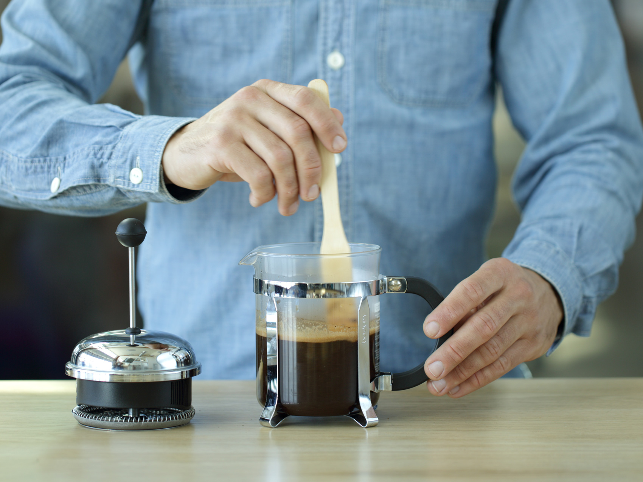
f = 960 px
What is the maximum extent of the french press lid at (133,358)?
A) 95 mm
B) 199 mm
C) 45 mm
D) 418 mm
A)
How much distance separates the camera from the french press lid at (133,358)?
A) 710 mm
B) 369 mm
A)
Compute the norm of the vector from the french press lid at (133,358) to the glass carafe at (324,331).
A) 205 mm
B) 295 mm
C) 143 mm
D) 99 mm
C)
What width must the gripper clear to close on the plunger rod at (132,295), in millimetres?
5 mm
